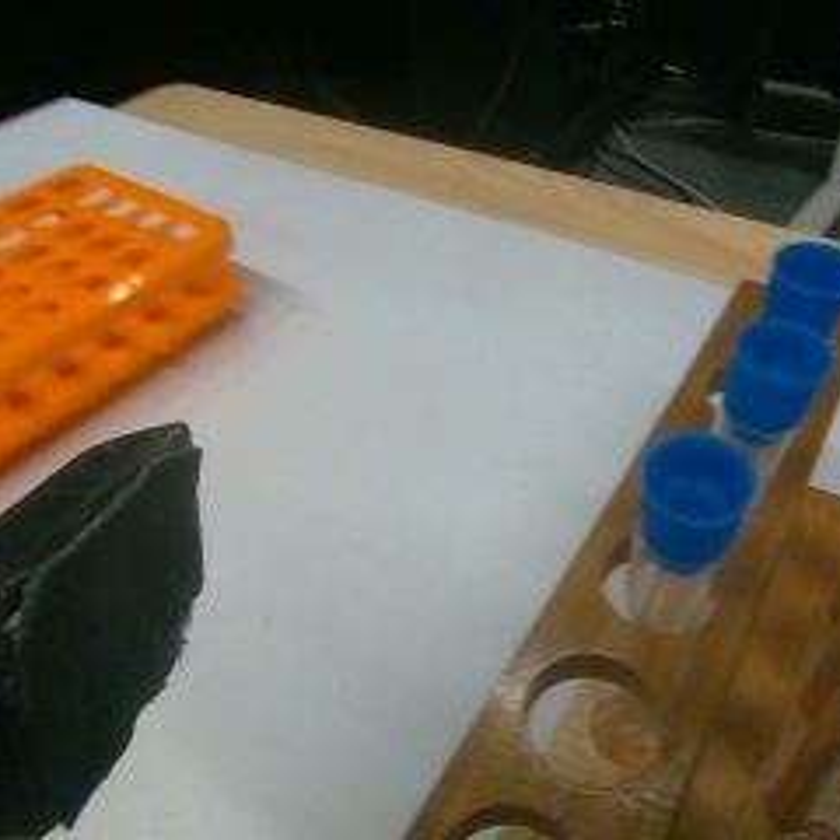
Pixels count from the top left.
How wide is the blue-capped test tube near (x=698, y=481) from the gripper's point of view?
13 mm
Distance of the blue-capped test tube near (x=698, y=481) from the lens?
113 mm
